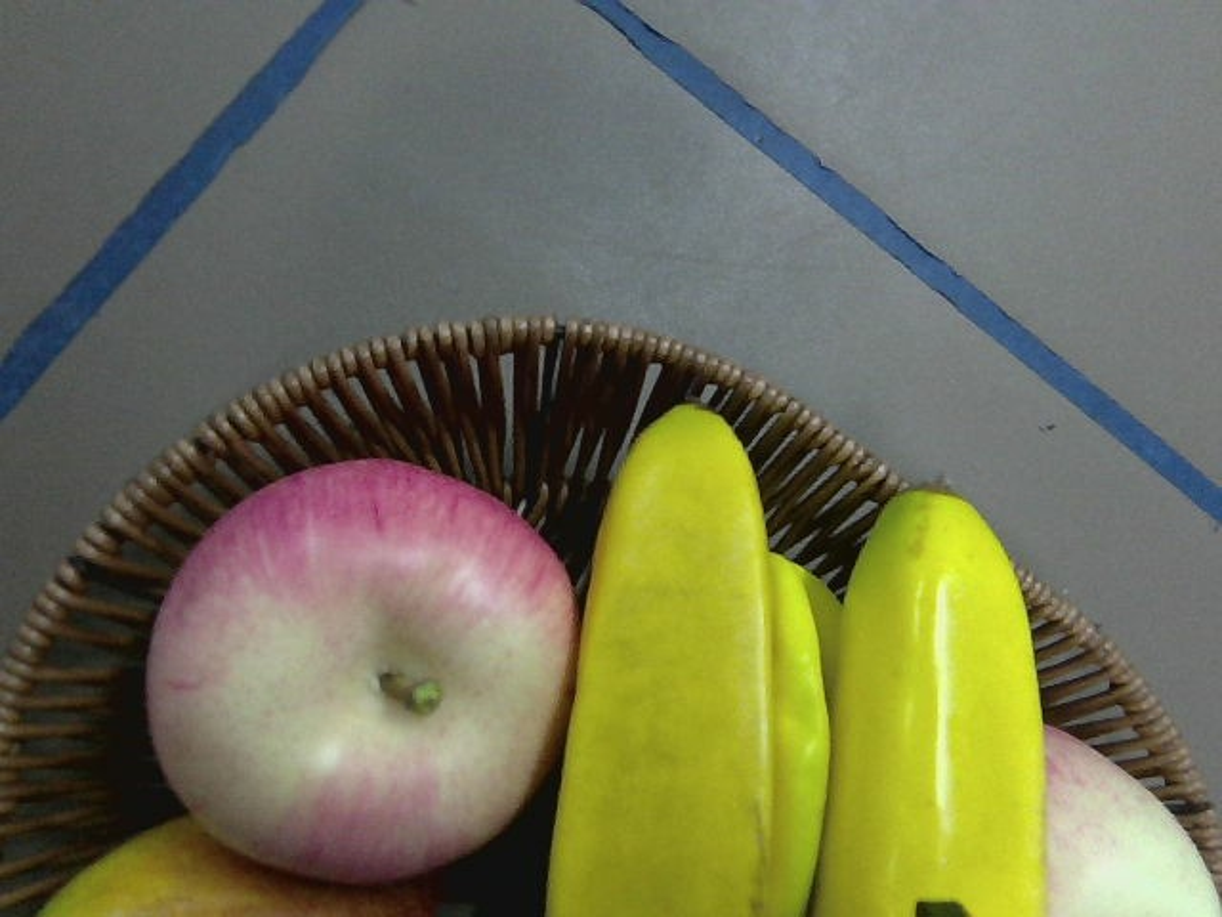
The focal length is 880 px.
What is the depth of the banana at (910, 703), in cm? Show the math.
True span: about 3.8 cm
Edge pixels: (835, 703), (1039, 703)
Span in pixels = 1039 - 835 = 204 px
Depth = focal length * true span / span in pixels = 880 * 3.8 / 204 = 16.4 cm
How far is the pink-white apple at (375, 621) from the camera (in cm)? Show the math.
True span: about 7.4 cm
Edge pixels: (300, 874), (421, 469)
Span in pixels = sqrt((421 - 300)^2 + (874 - 469)^2) = 423 px
Depth = focal length * true span / span in pixels = 880 * 7.4 / 423 = 15.4 cm
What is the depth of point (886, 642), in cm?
16.6
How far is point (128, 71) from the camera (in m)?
0.227
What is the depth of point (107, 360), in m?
0.219
